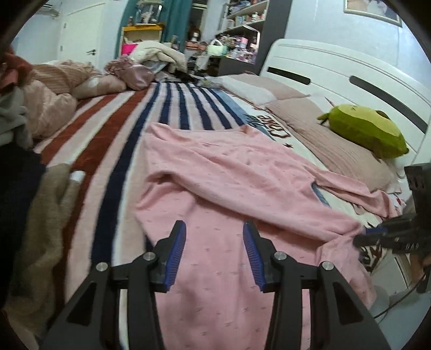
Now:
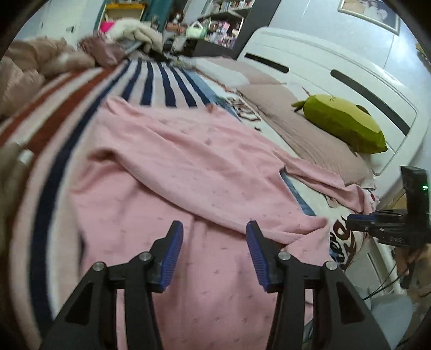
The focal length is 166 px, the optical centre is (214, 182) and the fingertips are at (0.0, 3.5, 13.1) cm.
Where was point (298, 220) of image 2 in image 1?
[333, 223]
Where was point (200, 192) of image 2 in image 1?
[247, 206]
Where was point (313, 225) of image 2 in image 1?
[348, 227]
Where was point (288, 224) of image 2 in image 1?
[323, 226]
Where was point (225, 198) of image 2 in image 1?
[268, 210]
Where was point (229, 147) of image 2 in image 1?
[266, 166]
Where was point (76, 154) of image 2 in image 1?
[130, 175]
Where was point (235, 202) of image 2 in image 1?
[276, 213]
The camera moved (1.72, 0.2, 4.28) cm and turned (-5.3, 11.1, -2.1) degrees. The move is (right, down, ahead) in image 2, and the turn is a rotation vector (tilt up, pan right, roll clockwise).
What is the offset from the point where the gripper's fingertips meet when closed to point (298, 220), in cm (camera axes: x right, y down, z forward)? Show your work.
Same point in image 1: (333, 223)
Lens distortion: too large to triangulate
Estimated depth ≈ 21.7 cm
Right of the camera ≈ 12.5 cm
Down from the camera ≈ 5.5 cm
Offset = (right, down, depth) - fingertips = (12.5, 5.5, 21.7) - (0.0, 3.5, 13.1) = (12.5, 2.0, 8.6) cm
Would closing now pinch that exact spot? no
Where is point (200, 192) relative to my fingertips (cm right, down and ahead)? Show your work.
Same point in image 1: (247, 206)
Lens distortion: small
With the camera's turn undone = (247, 206) rotated by (5.3, -11.1, 2.1) degrees = (214, 191)
Shift in x = 214 - 200 = 14 px
Pixels from centre = 214 - 214 = 0 px
Depth = (focal length * move right - pixels from centre * move ahead) / shift = (166 * 1.72 - 0 * 4.28) / 14 = (285.52 - 0) / 14 = 285.52 / 14 = 20.4 cm
Right of the camera = (x - centre x) * depth / focal length = (200 - 214) * 20.4 / 166 = -1.7 cm
Down from the camera = (y - centre y) * depth / focal length = (192 - 182) * 20.4 / 166 = 1.2 cm
Offset = (right, down, depth) - fingertips = (-1.7, 1.2, 20.4) - (0.0, 3.5, 13.1) = (-1.7, -2.3, 7.3) cm
Would closing now pinch that exact spot? no
